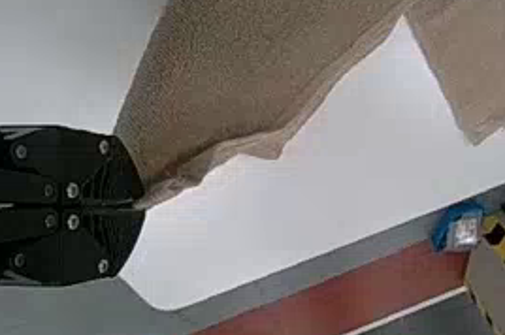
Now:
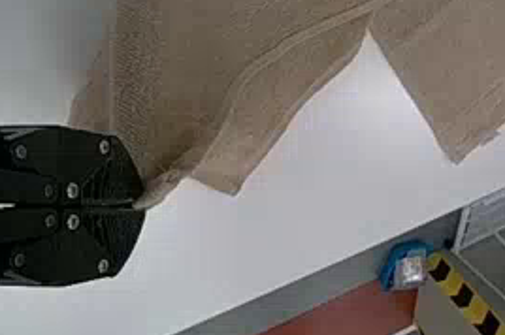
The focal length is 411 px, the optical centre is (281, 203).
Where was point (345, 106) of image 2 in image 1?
[421, 84]
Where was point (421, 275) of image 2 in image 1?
[475, 238]
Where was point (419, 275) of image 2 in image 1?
[473, 238]
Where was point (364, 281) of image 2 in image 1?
[416, 240]
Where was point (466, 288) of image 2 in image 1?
out of view
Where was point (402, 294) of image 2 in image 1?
[454, 255]
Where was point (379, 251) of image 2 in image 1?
[431, 215]
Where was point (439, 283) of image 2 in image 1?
[494, 246]
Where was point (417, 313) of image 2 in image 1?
[468, 275]
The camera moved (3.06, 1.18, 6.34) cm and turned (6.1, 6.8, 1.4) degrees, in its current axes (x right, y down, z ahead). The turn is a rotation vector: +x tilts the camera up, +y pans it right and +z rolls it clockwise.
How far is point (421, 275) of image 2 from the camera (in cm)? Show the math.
Match in image 1: (475, 238)
Lens distortion: small
Corrected for the turn = (475, 238) rotated by (-6.1, -6.8, -1.4) degrees = (422, 276)
Disparity in x = 422 - 421 = 1 px, too small to triangulate
Depth: about 222.7 cm
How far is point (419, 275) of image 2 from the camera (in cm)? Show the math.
Match in image 1: (473, 238)
Lens distortion: small
Corrected for the turn = (473, 238) rotated by (-6.1, -6.8, -1.4) degrees = (420, 276)
Disparity in x = 420 - 419 = 1 px, too small to triangulate
Depth: about 221.8 cm
